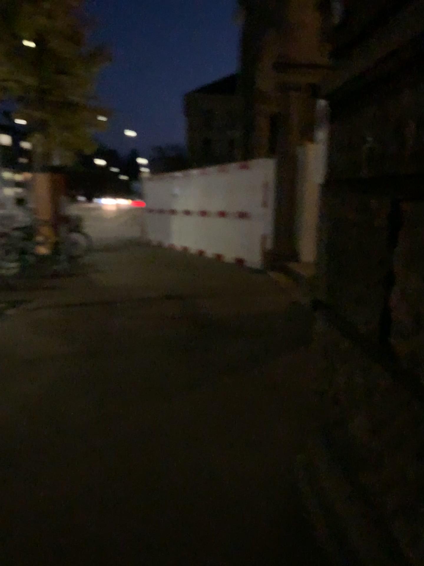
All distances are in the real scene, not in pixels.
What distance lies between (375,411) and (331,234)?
2.42 ft

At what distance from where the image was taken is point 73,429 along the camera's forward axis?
288cm

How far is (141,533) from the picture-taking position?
6.48 feet

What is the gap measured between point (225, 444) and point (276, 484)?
0.45 metres

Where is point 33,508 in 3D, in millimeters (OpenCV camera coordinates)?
(-799, 1039, 2141)

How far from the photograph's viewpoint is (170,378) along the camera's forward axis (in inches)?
145

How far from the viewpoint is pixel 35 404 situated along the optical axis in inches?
127

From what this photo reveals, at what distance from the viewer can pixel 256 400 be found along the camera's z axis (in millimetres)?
3273

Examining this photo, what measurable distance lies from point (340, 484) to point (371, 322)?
0.71 meters

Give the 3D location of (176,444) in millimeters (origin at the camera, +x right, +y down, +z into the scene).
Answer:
(-193, 940, 2680)

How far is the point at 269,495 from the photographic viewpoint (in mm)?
2215

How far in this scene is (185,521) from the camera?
6.69 ft

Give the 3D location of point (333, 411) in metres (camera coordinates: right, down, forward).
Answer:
(0.50, 0.55, 1.95)

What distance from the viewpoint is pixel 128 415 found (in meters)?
3.05

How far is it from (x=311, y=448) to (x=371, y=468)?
0.76 m

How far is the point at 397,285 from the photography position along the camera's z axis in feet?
4.46

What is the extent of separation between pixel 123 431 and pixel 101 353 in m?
1.51
